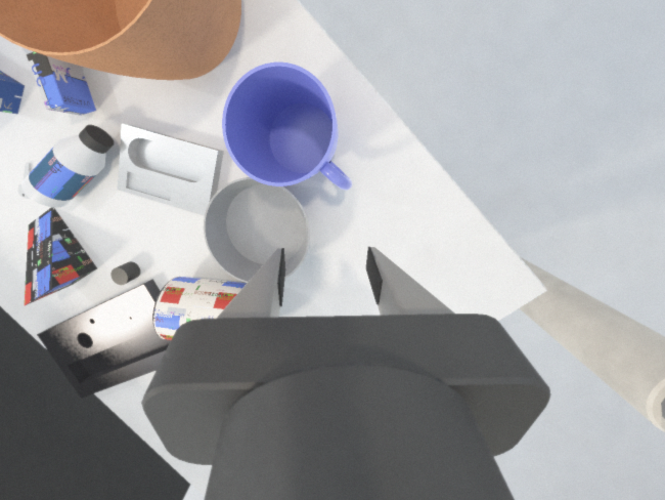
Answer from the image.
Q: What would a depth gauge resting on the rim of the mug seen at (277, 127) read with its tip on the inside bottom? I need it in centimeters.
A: 10.7
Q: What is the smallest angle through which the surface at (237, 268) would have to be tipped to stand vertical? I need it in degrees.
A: 12
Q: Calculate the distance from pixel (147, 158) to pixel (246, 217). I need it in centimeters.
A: 14.1
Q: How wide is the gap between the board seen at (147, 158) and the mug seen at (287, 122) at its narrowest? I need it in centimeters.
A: 5.4
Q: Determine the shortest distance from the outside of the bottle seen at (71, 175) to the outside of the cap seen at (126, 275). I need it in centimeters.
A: 9.8
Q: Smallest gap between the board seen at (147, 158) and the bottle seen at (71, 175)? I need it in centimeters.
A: 0.7
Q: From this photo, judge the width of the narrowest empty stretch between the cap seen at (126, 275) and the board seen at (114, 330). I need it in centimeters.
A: 1.0
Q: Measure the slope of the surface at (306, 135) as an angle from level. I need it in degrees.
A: 0
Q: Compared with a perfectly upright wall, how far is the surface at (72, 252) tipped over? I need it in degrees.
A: 0
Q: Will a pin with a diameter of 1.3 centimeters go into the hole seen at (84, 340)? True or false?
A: true
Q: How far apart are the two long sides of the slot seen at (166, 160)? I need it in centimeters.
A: 3.5
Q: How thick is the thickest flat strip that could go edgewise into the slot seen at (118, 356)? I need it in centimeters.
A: 3.4
